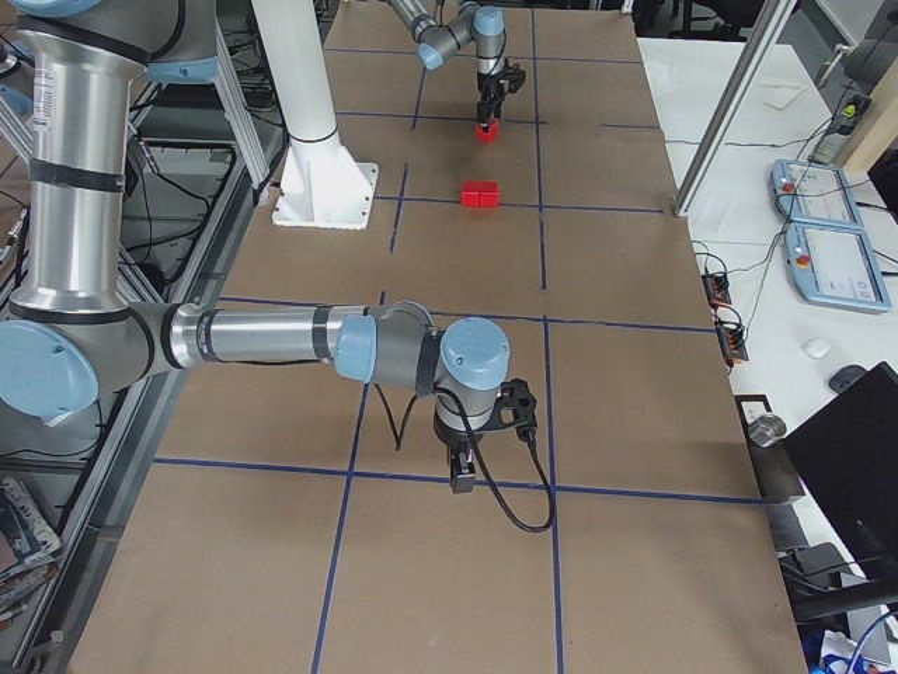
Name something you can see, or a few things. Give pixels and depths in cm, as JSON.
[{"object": "black monitor", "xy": [846, 454], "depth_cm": 85.7}, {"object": "metal cup", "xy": [765, 431], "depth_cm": 108.5}, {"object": "brown paper mat", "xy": [329, 528], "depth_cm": 96.5}, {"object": "aluminium frame post", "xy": [771, 21], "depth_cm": 101.9}]
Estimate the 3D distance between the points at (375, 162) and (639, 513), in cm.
118.1
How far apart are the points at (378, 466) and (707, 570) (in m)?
0.631
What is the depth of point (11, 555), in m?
1.484
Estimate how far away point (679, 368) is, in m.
1.160
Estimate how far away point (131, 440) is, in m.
1.906
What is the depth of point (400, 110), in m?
1.731
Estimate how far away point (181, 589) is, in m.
0.908
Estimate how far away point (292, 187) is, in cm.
146.7
